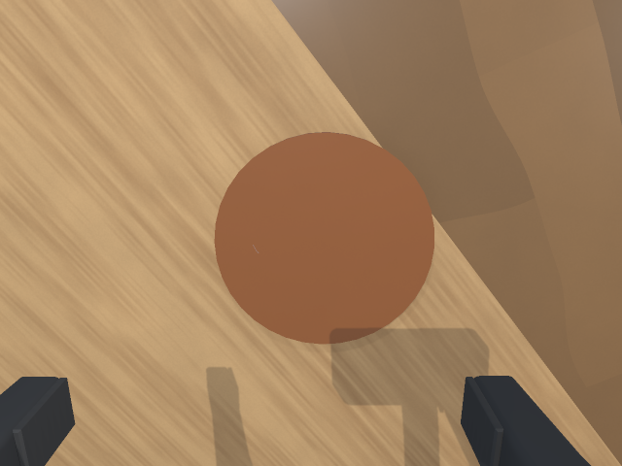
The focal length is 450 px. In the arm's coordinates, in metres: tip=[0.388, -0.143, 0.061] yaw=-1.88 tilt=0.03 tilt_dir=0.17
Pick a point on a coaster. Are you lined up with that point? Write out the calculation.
Coaster: pixel (324, 238)
Going straight down, the gripper lands at: (291, 262)
Offset right in the picture ≈ 0.014 m
Offset up in the picture ≈ 0.011 m
Picture right, in the arm's axes = (cos(yaw), sin(yaw)) = (cos(-1.88), sin(-1.88)) = (-0.304, -0.953)
Picture up, in the arm's axes = (-sin(yaw), cos(yaw)) = (0.953, -0.304)
Move = offset right × picture right + offset up × picture up = 0.014 × (-0.304, -0.953) + 0.011 × (0.953, -0.304) = (0.006, -0.017) m
New position = tip + move = (0.388, -0.143) + (0.006, -0.017) = (0.394, -0.160) m
Length of the move = √(0.006² + (-0.017)²) = 0.018 m
Lined up (within 0.02 m)? 0.018 < 0.02, so yes
